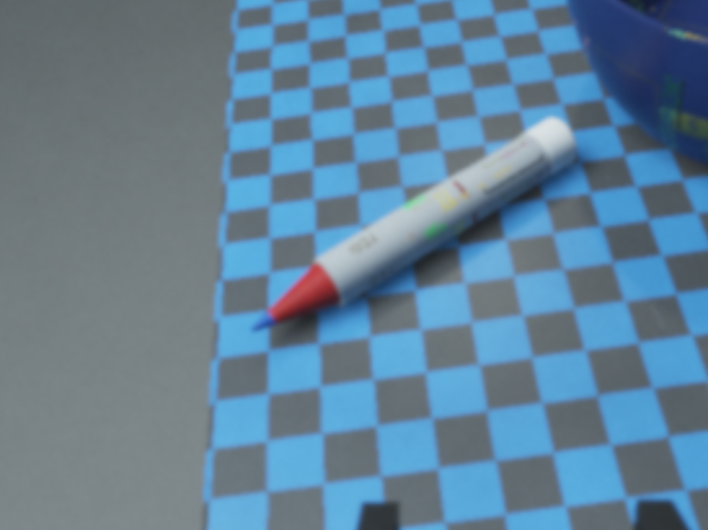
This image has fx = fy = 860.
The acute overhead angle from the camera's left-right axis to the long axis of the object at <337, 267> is 34 degrees.
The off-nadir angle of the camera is 42 degrees.
